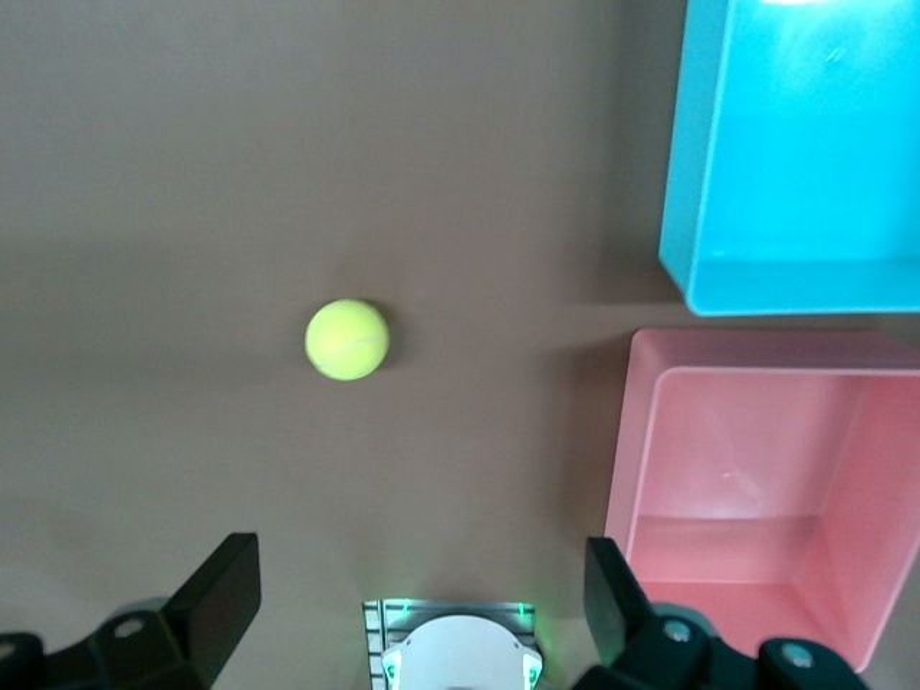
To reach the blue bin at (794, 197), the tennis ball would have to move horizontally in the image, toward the right.
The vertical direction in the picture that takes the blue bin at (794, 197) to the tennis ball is down.
